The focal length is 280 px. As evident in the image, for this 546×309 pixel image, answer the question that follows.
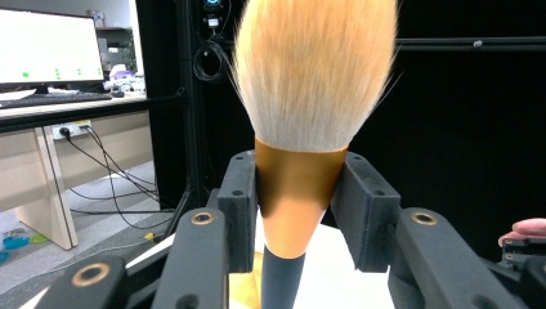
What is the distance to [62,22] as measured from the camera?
1514mm

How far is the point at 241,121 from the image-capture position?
1355mm

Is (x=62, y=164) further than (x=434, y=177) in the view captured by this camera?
Yes

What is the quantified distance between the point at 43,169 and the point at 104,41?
5.136 m

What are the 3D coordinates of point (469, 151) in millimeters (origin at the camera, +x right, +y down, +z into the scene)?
(678, -13, 960)

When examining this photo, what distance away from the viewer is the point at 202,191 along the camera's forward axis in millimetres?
1549

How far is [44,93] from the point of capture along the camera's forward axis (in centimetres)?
156.4

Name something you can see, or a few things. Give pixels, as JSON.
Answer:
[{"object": "fluffy brush", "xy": [303, 129]}]

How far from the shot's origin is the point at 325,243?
0.505m

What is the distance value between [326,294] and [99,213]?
1.868 m

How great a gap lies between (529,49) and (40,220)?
2.258m

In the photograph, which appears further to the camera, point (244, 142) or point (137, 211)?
point (137, 211)

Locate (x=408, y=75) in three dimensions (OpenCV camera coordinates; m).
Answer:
(0.477, -0.280, 0.979)

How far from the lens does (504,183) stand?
0.935 meters

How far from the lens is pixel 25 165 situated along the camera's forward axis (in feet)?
4.119

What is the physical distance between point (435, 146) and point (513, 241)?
2.677 feet

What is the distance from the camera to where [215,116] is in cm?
142.3
